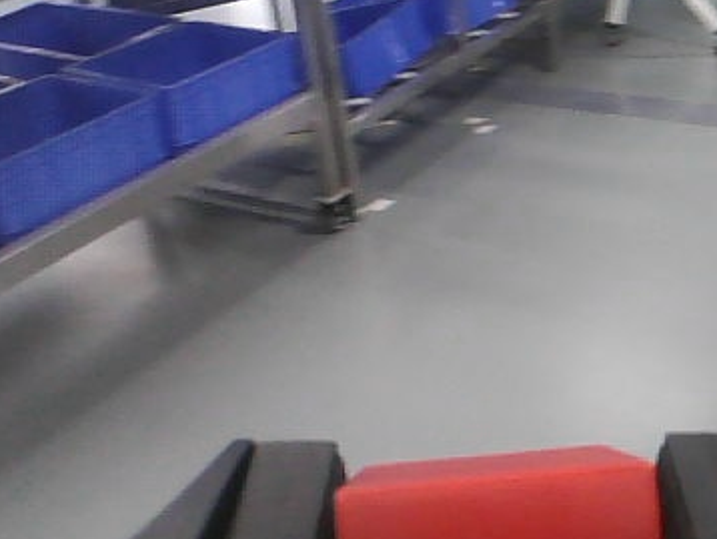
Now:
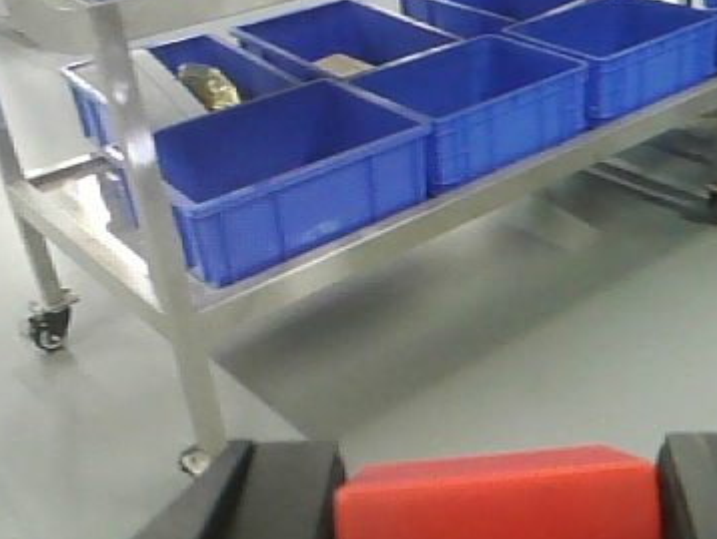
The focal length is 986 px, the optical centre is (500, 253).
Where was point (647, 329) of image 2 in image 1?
[264, 341]
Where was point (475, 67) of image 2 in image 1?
[41, 108]
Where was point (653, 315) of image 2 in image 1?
[269, 327]
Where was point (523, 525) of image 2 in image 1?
moved
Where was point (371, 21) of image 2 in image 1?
out of view
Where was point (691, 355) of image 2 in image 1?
[306, 357]
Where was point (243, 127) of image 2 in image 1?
out of view
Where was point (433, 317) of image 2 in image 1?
[38, 372]
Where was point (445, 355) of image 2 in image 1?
[53, 408]
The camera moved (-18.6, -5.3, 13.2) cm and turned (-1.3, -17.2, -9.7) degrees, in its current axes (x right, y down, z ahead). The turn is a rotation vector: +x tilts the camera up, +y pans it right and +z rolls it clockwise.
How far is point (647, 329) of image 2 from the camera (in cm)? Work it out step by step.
In image 1: (264, 341)
Lens distortion: small
Without the rotation = (264, 341) rotated by (1.3, 17.2, 9.7) degrees = (554, 301)
Disparity in x = 554 - 647 = -93 px
Pixels from centre = 554 - 500 = 54 px
Depth = (focal length * move right - pixels from centre * move ahead) / disparity = (986 * (-18.6) - 54 * 13.2) / (-93) = (-18339.6 - 712.8) / (-93) = -19052.4 / (-93) = 204.9 cm
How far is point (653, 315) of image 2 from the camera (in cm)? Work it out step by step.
In image 1: (269, 327)
Lens distortion: small
Without the rotation = (269, 327) rotated by (1.3, 17.2, 9.7) degrees = (561, 289)
Disparity in x = 561 - 653 = -92 px
Pixels from centre = 561 - 500 = 61 px
Depth = (focal length * move right - pixels from centre * move ahead) / disparity = (986 * (-18.6) - 61 * 13.2) / (-92) = (-18339.6 - 805.2) / (-92) = -19144.8 / (-92) = 208.1 cm
